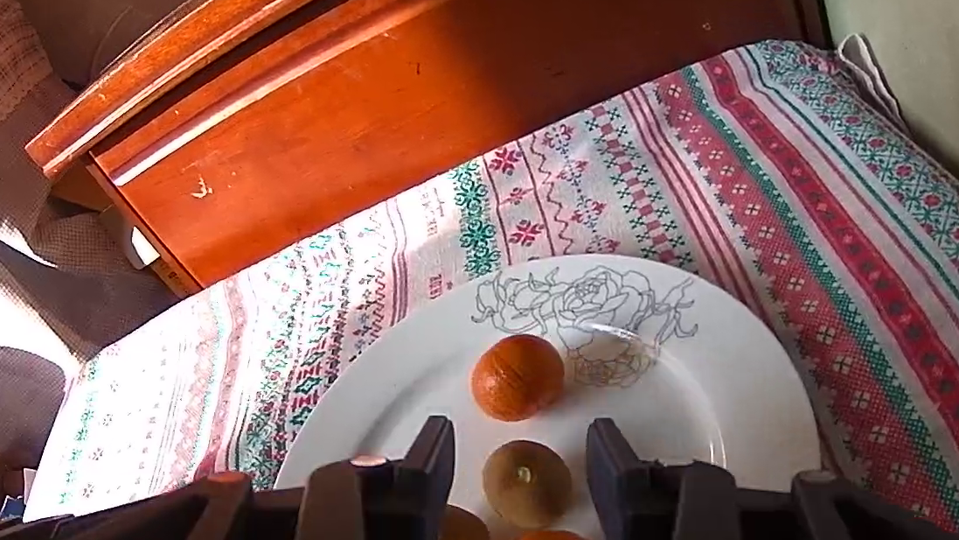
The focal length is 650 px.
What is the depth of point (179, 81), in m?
0.32
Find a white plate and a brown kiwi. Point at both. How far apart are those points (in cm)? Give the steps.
White plate: at (665, 356), depth ≈ 22.8 cm
Brown kiwi: at (524, 475), depth ≈ 19.3 cm
Gap across the image ≈ 6.0 cm
Depth gap = 22.8 − 19.3 = 3.5 cm
Total distance = √(gap across the image² + depth gap²) = √(6.0² + 3.5²) = 6.9 cm
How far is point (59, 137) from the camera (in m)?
0.33
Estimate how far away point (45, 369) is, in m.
0.53
